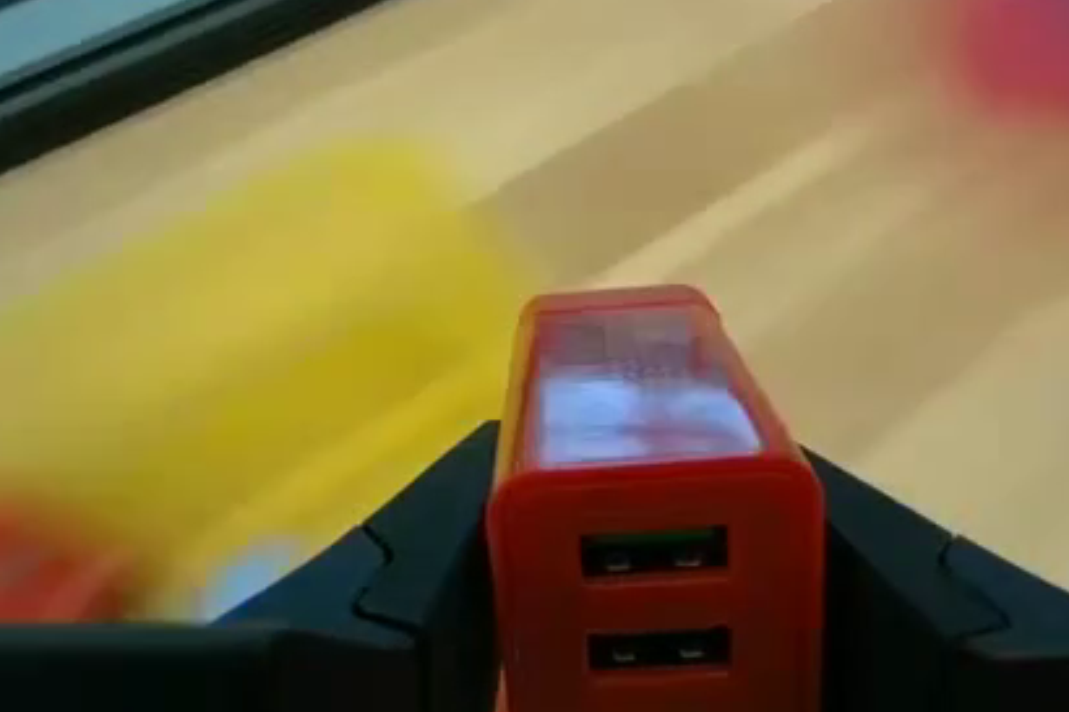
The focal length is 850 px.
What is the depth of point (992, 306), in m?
0.280
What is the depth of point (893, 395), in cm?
26.0
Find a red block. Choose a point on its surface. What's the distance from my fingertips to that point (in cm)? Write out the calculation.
Where the fingertips would meet: at (625, 461), depth ≈ 11.0 cm
Red block: at (658, 517), depth ≈ 6.6 cm
Forward = object depth - fingertip depth = 6.6 - 11.0 = -4.4 cm
Right of the fingertips ≈ -0.1 cm
Down from the fingertips ≈ -0.3 cm
Distance = √(forward² + right² + down²) = √((-4.4)² + (-0.1)² + (-0.3)²) = 4.4 cm
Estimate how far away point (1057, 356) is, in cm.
27.2
